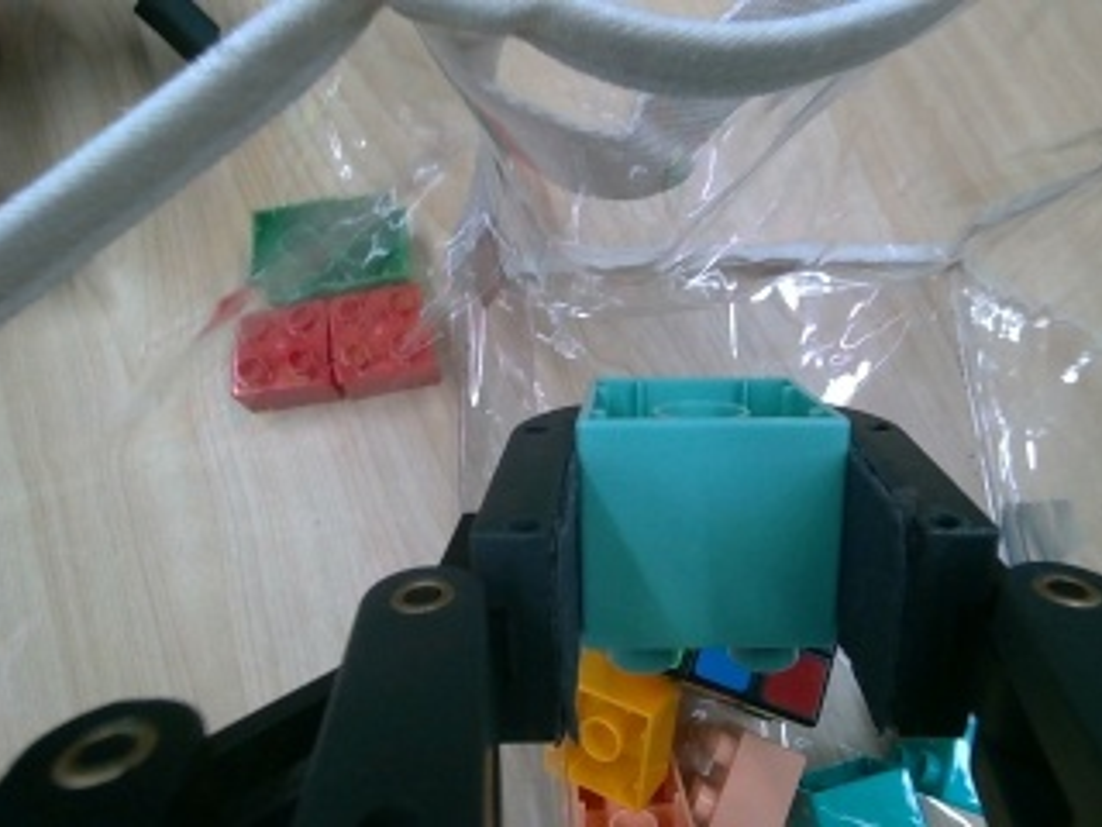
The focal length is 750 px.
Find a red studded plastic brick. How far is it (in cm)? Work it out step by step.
Location: (383, 360)
Opposite edges: (372, 290), (390, 391)
Size in pixels = sqrt((390 - 372)**2 + (391 - 290)**2) = 103 px
Real size ~ 3.5 cm
Distance from the camera = focal length * real size / size in pixels = 750 * 3.5 / 103 = 25.5 cm
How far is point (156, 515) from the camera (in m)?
0.244
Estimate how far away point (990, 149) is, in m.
0.331
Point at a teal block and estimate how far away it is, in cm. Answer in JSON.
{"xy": [714, 456], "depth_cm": 8.9}
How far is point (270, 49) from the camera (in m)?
0.081
